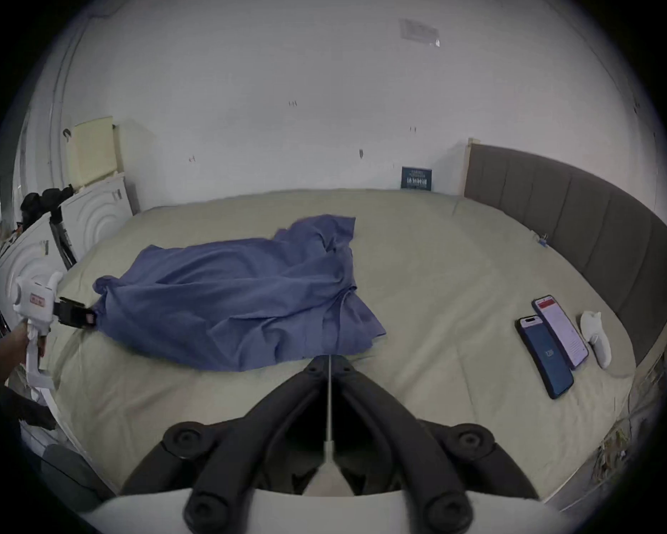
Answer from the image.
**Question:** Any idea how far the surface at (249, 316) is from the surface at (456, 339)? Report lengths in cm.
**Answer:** My estimate is 26.2 cm.

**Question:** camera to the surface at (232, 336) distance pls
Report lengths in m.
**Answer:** The camera is 0.200 m from the surface at (232, 336).

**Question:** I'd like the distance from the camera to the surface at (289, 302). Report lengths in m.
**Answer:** Roughly 0.234 m.

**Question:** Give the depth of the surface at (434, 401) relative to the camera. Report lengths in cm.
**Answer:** About 16.4 cm.

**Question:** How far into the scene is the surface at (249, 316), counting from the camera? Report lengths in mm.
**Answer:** Around 218 mm.

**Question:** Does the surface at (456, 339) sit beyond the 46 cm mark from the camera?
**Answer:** No.

